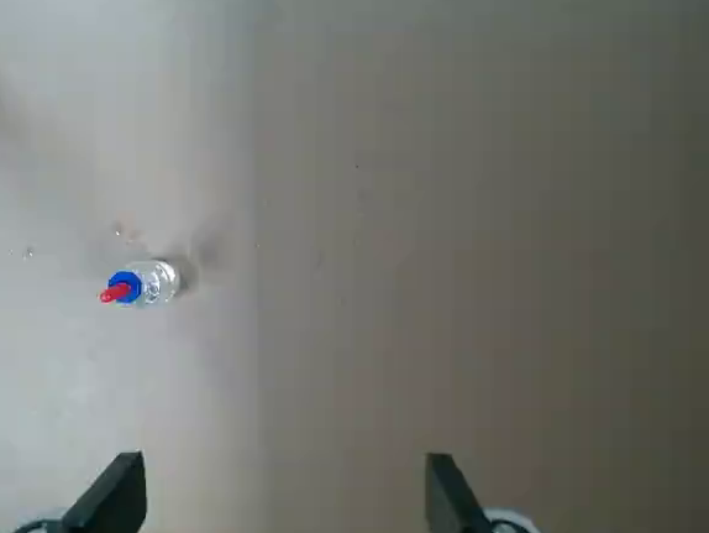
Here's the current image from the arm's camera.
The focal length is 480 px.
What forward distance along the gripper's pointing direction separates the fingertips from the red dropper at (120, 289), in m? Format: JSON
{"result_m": 0.356}
